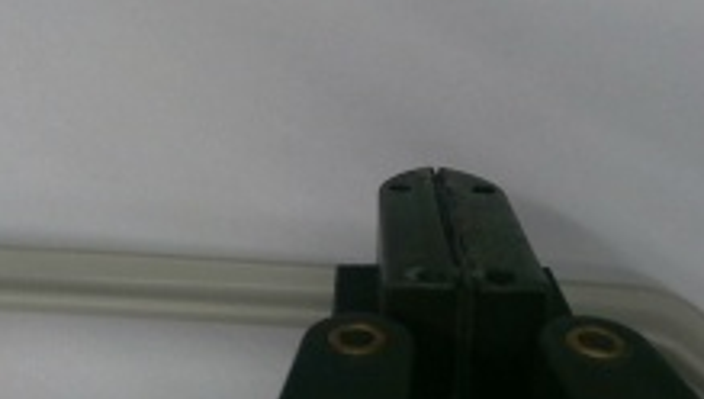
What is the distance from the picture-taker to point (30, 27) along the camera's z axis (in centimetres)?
14.3

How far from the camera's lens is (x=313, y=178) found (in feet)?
0.432

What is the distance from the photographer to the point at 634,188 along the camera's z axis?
0.130 metres

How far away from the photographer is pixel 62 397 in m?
0.120

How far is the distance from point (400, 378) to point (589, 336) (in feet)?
0.074

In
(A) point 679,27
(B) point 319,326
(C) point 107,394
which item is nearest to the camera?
(B) point 319,326

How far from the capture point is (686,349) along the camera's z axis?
0.323ft

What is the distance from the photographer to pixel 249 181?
0.132 m

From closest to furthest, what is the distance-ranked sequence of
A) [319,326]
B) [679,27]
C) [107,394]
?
[319,326], [107,394], [679,27]

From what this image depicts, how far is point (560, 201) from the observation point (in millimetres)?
129

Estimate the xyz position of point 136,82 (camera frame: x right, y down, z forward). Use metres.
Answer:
(-0.043, -0.023, 0.138)

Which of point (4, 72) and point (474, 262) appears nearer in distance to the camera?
point (474, 262)

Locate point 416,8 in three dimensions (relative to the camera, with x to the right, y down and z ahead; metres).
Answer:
(0.013, -0.040, 0.143)

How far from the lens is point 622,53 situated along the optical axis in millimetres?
139

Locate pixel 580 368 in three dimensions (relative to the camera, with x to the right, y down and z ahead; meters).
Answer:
(0.023, 0.017, 0.070)

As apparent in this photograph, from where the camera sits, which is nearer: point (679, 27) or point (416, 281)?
point (416, 281)

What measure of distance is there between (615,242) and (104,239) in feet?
0.305

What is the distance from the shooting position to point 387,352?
0.072 m

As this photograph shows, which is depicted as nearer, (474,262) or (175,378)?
(474,262)

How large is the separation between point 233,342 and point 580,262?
6.3 cm

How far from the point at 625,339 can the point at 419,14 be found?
0.087 m

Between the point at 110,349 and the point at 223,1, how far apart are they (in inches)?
2.82

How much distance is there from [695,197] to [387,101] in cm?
6.1
